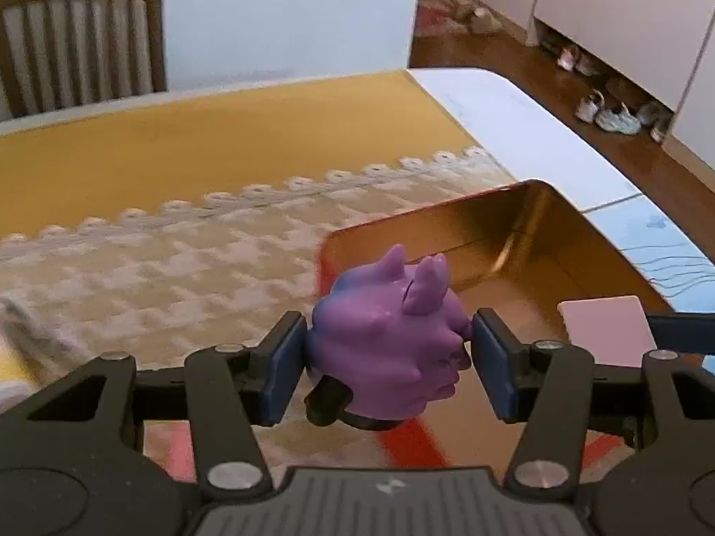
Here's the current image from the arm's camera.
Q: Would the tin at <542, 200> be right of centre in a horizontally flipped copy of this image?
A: No.
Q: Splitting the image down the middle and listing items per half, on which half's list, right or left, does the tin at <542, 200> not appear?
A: Left.
